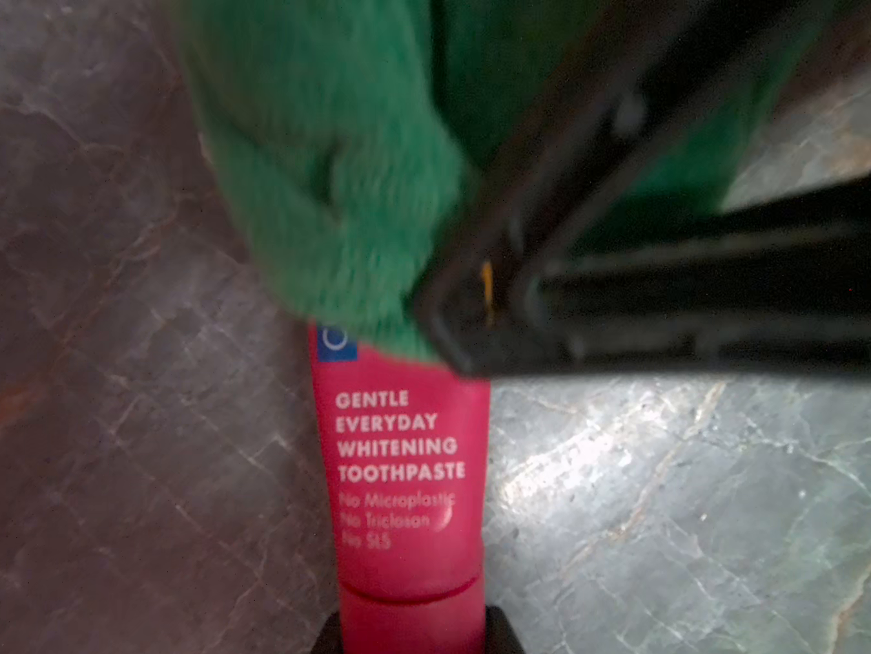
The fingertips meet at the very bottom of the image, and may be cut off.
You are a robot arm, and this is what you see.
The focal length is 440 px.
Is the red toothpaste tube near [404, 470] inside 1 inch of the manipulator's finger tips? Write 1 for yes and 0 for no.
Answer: 0
